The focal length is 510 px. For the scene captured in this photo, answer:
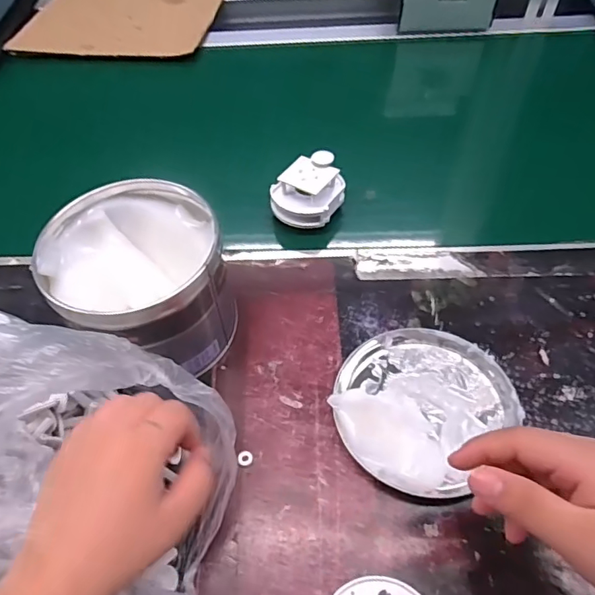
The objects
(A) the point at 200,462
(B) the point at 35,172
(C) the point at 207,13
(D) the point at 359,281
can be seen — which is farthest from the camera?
(B) the point at 35,172

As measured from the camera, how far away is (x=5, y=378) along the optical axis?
27.0 cm

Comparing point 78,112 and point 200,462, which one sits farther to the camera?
point 78,112

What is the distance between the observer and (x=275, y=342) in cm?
41.2

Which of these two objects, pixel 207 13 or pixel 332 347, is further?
pixel 207 13

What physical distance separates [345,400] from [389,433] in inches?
1.48

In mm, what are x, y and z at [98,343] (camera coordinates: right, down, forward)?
(-119, 28, 296)

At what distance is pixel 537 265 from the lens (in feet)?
1.50

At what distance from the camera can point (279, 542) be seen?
1.046 ft

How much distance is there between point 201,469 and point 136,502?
0.161 feet

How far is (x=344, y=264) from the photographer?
0.46m

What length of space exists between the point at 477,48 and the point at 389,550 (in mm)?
699

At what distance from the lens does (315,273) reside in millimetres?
453

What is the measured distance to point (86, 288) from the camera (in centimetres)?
37.3

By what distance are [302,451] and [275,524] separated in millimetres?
53

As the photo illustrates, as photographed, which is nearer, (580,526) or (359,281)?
(580,526)

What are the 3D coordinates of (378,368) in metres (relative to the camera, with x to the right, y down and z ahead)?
(0.063, 0.057, 0.396)

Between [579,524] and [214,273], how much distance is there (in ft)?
0.83

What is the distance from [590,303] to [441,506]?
0.724ft

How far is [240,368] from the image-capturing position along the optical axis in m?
0.40

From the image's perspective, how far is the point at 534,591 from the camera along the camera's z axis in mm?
300

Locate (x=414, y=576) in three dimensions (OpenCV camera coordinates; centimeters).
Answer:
(7.2, 17.2, 30.5)

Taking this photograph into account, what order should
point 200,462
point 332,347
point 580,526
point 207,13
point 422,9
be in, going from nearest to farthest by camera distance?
point 580,526
point 200,462
point 332,347
point 422,9
point 207,13
